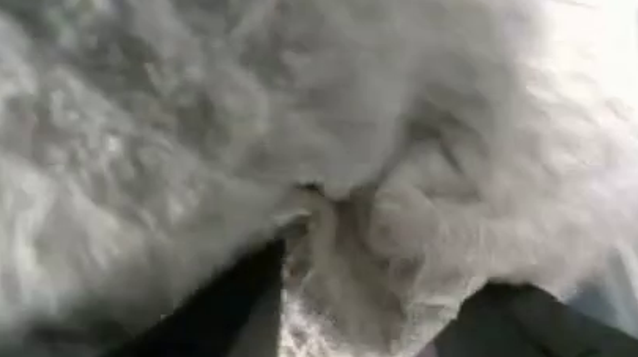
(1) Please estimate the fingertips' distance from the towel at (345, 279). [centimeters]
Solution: approximately 1.6 centimeters
